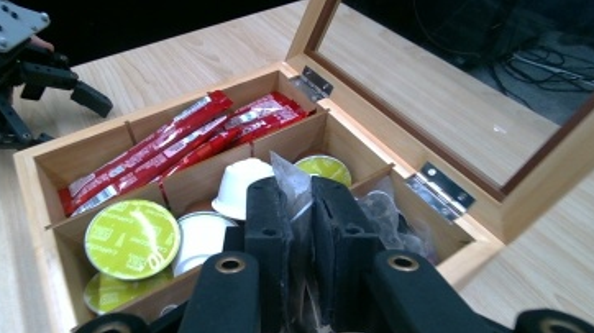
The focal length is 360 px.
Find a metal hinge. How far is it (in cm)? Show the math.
Position in the image: (432, 184)
Edges: (417, 174), (464, 211)
Apparent size = √((464 − 417)² + (211 − 174)²) = 60 px
True size ≈ 3.5 cm
Distance from the camera = focal length × true size / apparent size = 360 × 3.5 / 60 = 21.0 cm
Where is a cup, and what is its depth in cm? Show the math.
Position in the image: (248, 169)
Edges: (222, 214), (257, 159)
Apparent size = √((257 − 222)² + (214 − 159)²) = 65 px
True size ≈ 4.4 cm
Distance from the camera = focal length × true size / apparent size = 360 × 4.4 / 65 = 24.4 cm
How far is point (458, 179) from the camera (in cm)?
21.9
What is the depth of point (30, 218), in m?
0.213
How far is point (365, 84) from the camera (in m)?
0.274
